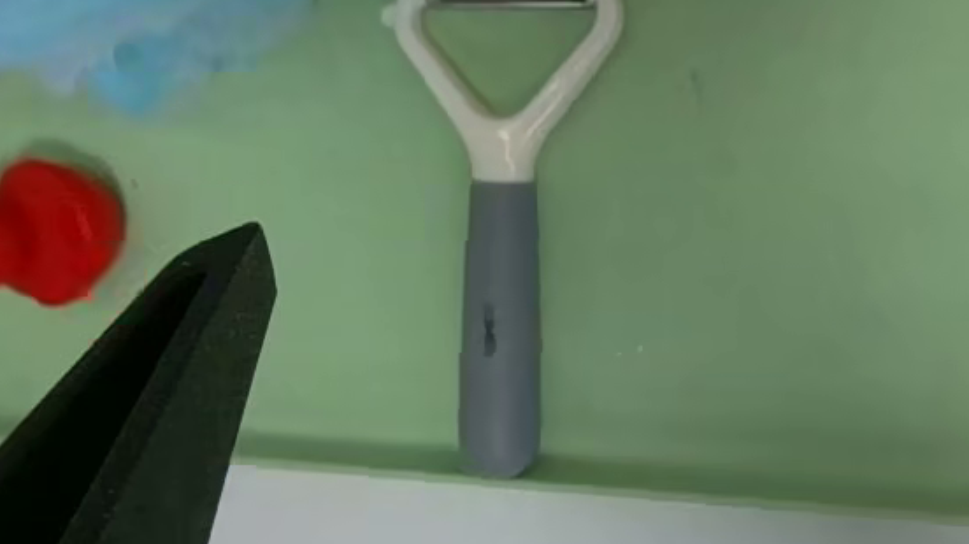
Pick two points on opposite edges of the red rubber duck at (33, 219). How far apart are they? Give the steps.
True size ≈ 4.2 cm
Opposite edges: (16, 292), (48, 163)
Size in pixels = √((48 - 16)² + (292 - 163)²) = 133 px
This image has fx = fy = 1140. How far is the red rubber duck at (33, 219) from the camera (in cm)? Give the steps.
Depth = focal length × true size / size in pixels = 1140 × 4.2 / 133 = 36.0 cm
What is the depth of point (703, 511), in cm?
33.4
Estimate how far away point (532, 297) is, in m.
0.321
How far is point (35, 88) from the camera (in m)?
0.368
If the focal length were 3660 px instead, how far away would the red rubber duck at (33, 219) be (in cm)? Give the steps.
Depth = focal length × true size / size in pixels = 3660 × 4.2 / 133 = 115.6 cm
